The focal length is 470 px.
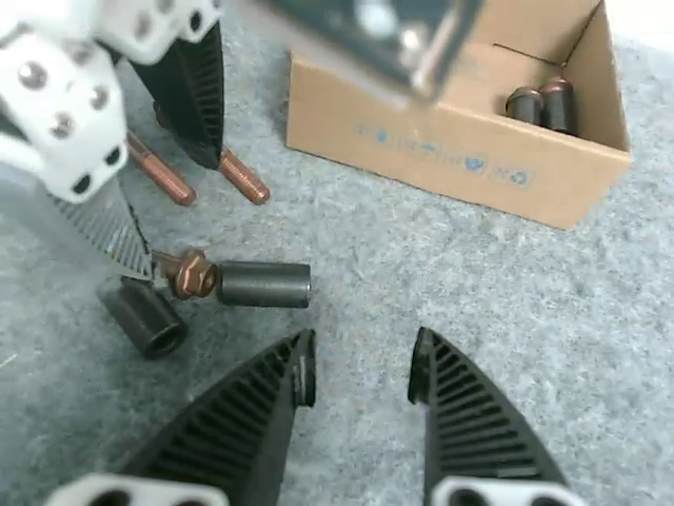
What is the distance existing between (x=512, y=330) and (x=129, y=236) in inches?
6.09

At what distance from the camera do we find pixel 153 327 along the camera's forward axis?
16.7 centimetres

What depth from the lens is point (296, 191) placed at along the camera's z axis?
230mm

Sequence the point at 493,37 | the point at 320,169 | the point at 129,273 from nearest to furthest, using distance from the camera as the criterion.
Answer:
the point at 129,273, the point at 320,169, the point at 493,37

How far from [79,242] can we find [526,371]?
6.60 inches

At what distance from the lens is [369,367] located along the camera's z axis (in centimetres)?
18.6

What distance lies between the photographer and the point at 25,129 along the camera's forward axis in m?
0.086

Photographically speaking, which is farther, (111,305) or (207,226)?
(207,226)

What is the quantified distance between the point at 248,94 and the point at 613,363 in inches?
8.79

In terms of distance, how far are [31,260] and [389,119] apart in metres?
0.159

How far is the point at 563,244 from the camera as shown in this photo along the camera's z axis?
0.237 m

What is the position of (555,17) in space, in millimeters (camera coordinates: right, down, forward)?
(130, -149, 300)

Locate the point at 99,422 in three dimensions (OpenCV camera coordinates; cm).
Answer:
(-8.4, 5.6, 16.0)

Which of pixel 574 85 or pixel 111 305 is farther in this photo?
pixel 574 85

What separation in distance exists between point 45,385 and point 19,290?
0.136ft

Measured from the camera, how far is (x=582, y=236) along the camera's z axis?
24.2 cm

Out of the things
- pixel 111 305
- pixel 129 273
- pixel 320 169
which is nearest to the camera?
pixel 129 273

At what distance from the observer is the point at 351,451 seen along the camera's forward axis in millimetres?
168

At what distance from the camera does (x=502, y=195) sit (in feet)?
0.766

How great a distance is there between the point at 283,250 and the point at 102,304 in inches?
2.91

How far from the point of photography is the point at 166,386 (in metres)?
0.170

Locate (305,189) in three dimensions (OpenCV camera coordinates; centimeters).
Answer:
(-2.1, -3.1, 23.1)

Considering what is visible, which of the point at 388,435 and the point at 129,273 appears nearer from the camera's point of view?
the point at 129,273
